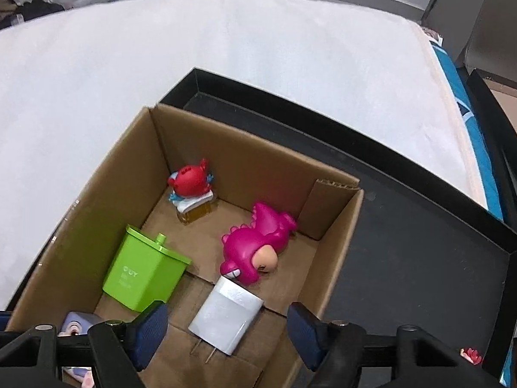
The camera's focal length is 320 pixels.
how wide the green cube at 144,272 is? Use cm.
4.7 centimeters
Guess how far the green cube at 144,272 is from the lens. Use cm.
20.8 centimeters
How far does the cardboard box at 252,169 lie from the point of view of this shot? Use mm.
216 millimeters
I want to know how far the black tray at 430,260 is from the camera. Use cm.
26.0 centimeters
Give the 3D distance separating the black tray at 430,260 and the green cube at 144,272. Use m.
0.254 meters
